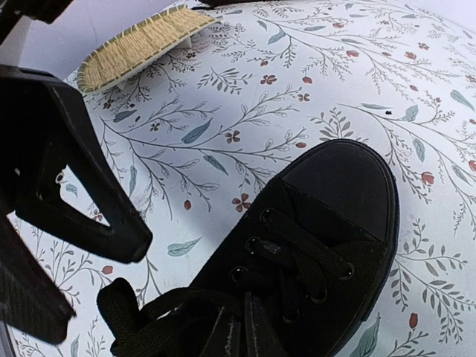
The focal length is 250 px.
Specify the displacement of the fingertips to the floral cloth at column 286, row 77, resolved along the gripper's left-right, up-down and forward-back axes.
right: 4.8 centimeters / up: 7.6 centimeters / forward: 19.6 centimeters
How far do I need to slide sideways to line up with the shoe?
right: 2.2 centimeters
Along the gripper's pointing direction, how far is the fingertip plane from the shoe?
~1.2 centimeters
